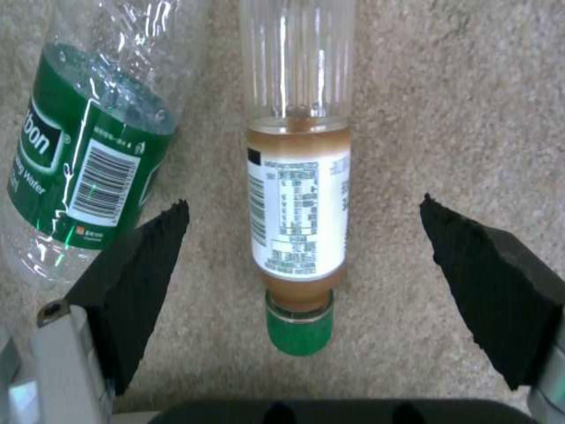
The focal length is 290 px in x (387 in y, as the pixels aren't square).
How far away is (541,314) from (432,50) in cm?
12.4

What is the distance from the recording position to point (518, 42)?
156mm

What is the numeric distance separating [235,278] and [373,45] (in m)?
0.14

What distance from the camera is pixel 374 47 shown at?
0.16m

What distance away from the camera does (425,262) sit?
193 millimetres

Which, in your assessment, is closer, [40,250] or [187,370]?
[40,250]

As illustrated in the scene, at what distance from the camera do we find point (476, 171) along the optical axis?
17.5cm

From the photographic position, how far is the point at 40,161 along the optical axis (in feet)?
0.40

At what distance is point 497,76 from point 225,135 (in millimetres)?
159

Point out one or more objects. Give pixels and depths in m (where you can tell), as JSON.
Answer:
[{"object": "green cap", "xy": [300, 334], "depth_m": 0.152}, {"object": "clear green-labelled bottle", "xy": [87, 158]}]

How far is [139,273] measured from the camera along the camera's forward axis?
0.285ft

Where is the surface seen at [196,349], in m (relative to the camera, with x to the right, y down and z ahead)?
(-0.069, 0.081, 0.224)

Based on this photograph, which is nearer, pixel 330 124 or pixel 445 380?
pixel 330 124

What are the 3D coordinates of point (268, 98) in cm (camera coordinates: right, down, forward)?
(-0.7, -4.0, 13.3)

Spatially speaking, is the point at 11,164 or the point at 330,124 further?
the point at 11,164

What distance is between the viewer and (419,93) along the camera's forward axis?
0.17m

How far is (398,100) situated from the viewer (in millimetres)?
167

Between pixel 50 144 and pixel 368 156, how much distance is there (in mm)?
162
